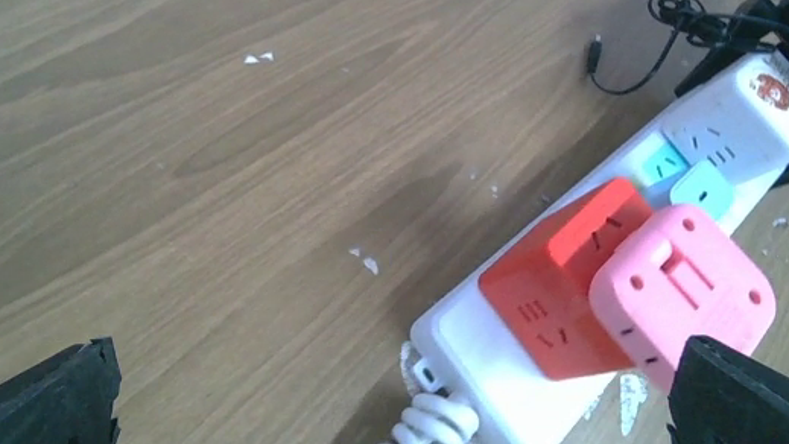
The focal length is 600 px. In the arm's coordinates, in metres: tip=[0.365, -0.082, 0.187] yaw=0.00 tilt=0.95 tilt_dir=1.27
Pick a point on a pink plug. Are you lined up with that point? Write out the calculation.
Pink plug: at (678, 280)
Going straight down, the gripper lands at: (230, 424)
Gap right in the picture ≈ 0.145 m
Gap up in the picture ≈ 0.045 m
Picture right, in the arm's axes = (cos(yaw), sin(yaw)) = (cos(0.00), sin(0.00)) = (1.000, 0.000)
Picture up, in the arm's axes = (-sin(yaw), cos(yaw)) = (0.000, 1.000)
Move = gap right × picture right + gap up × picture up = 0.145 × (1.000, 0.000) + 0.045 × (0.000, 1.000) = (0.145, 0.045) m
New position = tip + move = (0.365, -0.082) + (0.145, 0.045) = (0.510, -0.037) m
Length of the move = √(0.145² + 0.045²) = 0.152 m
Lined up (within 0.02 m)? 0.152 ≥ 0.02, so no
